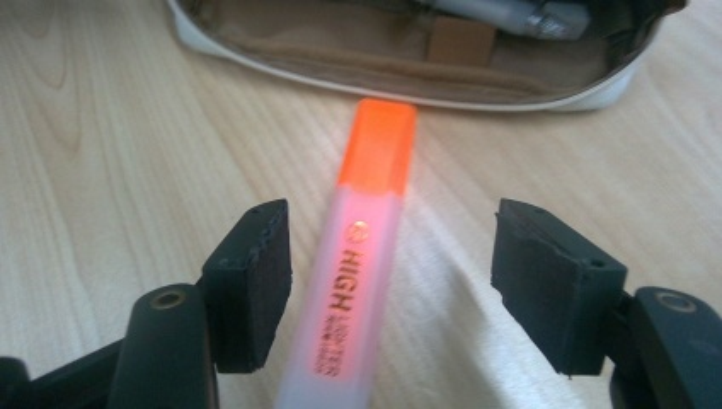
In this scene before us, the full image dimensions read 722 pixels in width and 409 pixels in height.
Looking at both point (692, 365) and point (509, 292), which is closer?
point (692, 365)

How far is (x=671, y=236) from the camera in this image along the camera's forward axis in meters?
0.129

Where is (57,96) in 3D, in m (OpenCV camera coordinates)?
(-0.134, -0.048, 0.162)

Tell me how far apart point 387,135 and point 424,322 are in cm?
6.6

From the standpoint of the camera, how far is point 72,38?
0.178 meters

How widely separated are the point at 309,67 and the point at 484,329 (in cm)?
12.1

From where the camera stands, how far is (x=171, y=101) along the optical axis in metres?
0.160

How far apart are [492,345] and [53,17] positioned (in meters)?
0.249

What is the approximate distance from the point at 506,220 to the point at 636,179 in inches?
3.43

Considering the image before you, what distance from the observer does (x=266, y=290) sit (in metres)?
0.076

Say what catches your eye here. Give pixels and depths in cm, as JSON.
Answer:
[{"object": "highlighter", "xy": [363, 263], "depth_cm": 11.4}]

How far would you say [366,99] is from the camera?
0.143 m

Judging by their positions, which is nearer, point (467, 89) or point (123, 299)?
point (123, 299)

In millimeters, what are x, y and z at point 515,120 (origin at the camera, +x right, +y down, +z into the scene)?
(64, -34, 152)

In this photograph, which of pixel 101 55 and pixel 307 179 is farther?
pixel 101 55

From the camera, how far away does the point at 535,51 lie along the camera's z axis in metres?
0.157

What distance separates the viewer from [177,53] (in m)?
0.172

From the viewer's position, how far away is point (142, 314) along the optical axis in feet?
0.201
